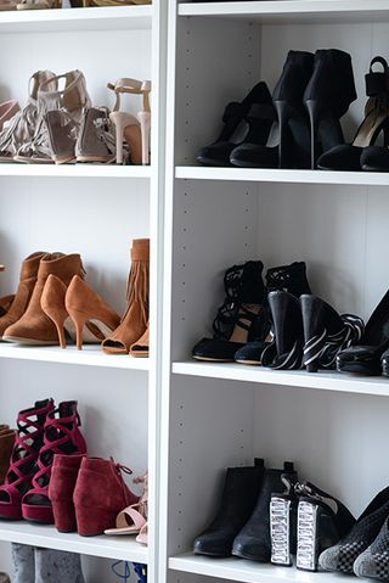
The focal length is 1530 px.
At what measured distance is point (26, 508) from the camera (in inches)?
141

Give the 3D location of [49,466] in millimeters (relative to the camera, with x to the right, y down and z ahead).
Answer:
(-342, 413, 3612)

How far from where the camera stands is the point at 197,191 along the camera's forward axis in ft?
10.7

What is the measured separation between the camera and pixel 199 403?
3320 mm

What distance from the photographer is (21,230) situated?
3854 mm

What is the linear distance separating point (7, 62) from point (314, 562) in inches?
59.1

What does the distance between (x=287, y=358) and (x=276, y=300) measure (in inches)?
4.9

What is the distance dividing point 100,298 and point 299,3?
876 millimetres

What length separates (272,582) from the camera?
3.10m

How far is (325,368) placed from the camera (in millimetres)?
3133

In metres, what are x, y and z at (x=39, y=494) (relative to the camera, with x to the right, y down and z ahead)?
(-0.36, 0.47, 3.57)

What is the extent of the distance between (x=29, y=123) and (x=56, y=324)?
1.52ft

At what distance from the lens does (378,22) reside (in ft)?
10.6

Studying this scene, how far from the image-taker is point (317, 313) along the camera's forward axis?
123 inches

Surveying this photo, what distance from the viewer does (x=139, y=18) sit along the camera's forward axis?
11.1 feet

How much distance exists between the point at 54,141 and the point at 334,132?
68 cm

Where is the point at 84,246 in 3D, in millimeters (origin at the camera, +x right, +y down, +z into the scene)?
(-267, -109, 3729)

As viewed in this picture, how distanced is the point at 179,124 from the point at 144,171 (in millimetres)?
131

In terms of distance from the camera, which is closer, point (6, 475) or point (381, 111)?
point (381, 111)
